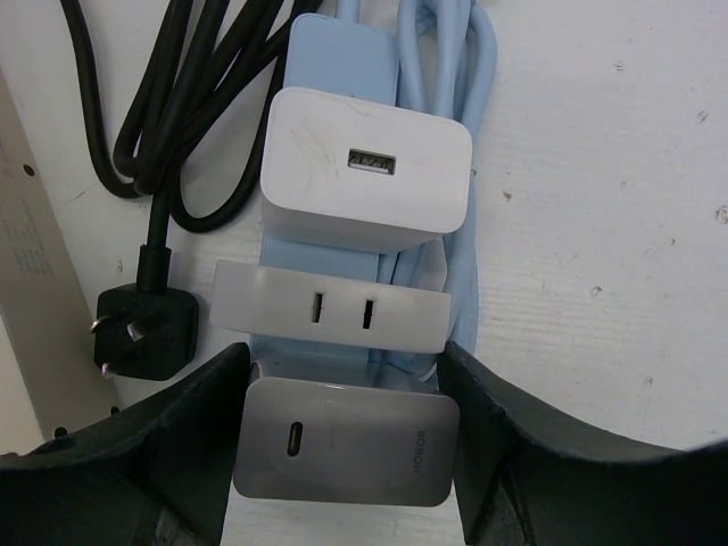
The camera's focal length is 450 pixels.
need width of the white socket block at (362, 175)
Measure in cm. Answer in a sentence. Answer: The width of the white socket block at (362, 175) is 5.3 centimetres.
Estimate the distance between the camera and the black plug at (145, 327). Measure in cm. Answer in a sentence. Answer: Along the camera's viewing axis, the black plug at (145, 327) is 17.0 centimetres out.
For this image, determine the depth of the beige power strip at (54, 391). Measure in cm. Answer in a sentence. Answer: In camera coordinates, the beige power strip at (54, 391) has a depth of 15.5 centimetres.
